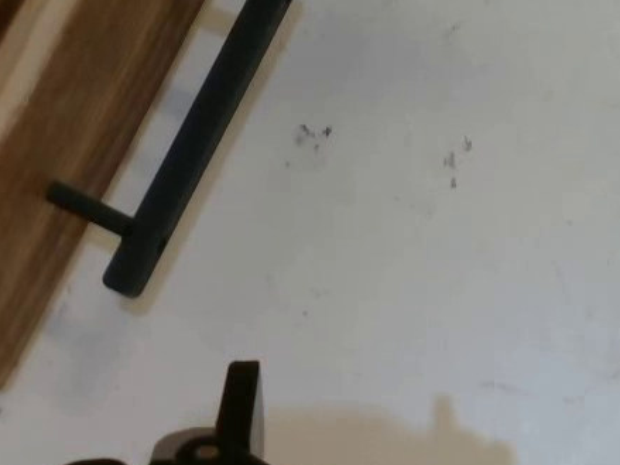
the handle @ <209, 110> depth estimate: 37 centimetres
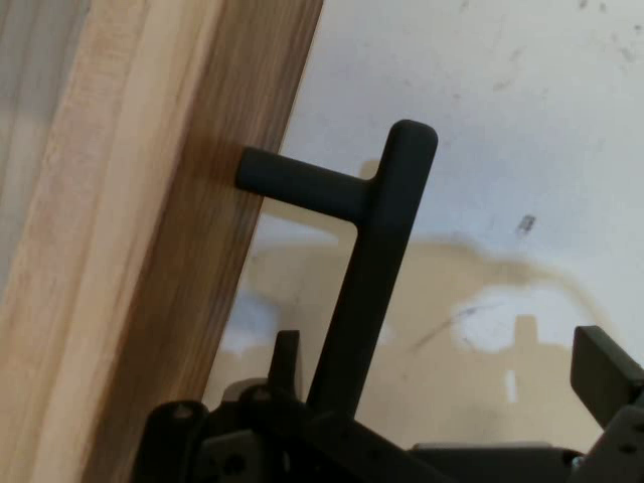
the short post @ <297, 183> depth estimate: 18 centimetres
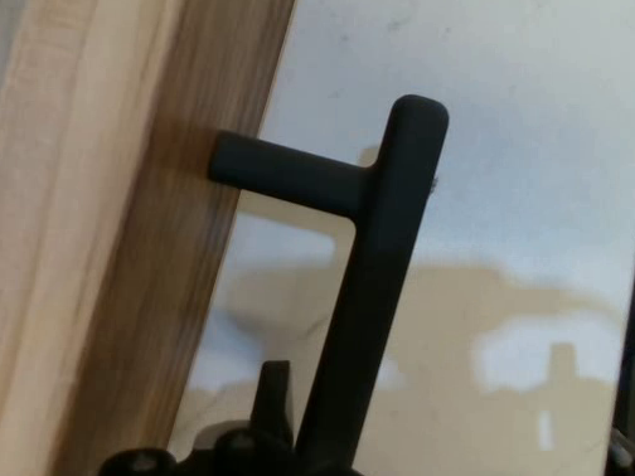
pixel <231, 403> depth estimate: 26 centimetres
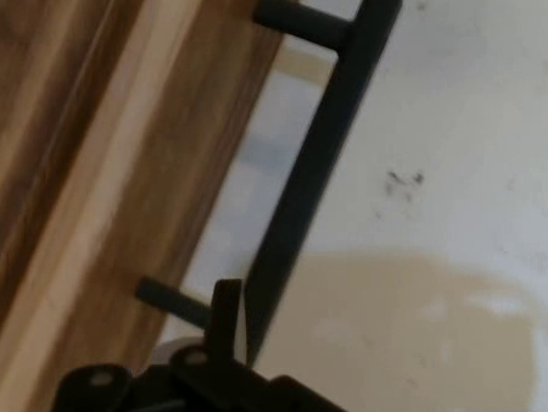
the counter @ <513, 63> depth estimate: 35 centimetres
